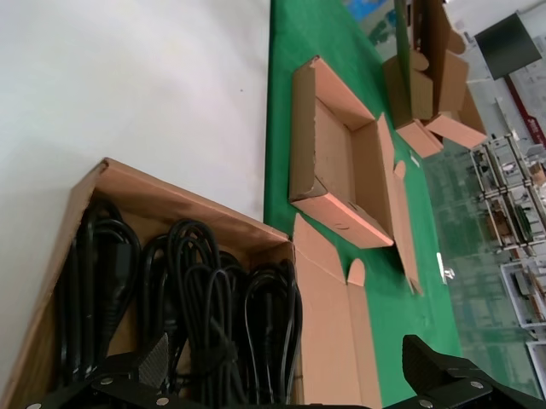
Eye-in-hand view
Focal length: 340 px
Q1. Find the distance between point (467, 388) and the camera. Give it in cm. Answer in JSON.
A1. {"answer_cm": 9.7}

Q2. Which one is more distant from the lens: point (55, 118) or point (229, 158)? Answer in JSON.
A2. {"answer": "point (229, 158)"}

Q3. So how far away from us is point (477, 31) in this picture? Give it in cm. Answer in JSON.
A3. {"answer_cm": 466.0}

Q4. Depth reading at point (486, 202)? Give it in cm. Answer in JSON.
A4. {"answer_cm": 453.6}

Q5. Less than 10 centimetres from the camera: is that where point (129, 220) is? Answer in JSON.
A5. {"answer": false}

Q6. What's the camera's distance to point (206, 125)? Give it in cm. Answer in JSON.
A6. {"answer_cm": 37.1}

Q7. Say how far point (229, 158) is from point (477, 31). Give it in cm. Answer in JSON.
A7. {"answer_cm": 571.1}

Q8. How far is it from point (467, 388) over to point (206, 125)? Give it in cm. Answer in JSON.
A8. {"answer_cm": 33.6}

